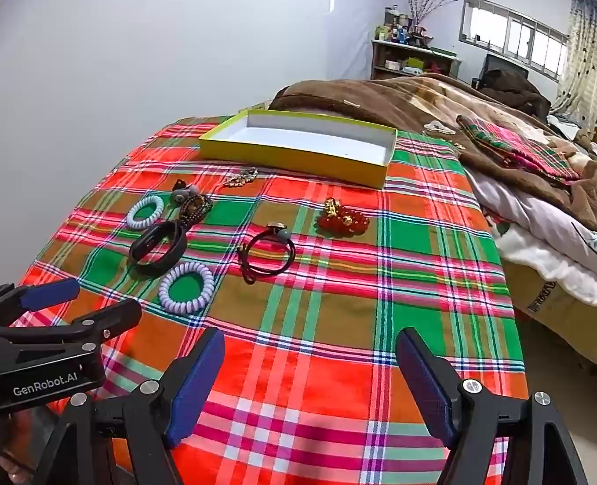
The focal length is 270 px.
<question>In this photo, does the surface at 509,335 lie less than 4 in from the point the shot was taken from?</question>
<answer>nope</answer>
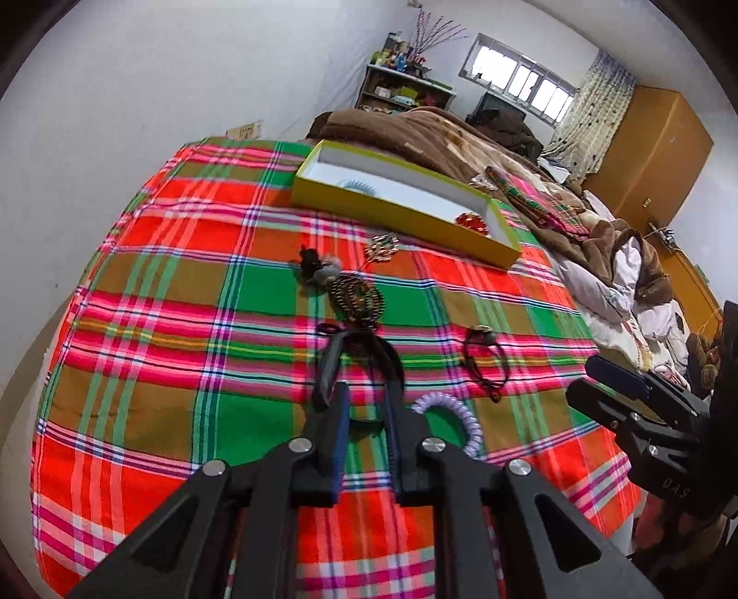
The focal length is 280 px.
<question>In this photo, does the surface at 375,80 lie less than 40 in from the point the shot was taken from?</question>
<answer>nope</answer>
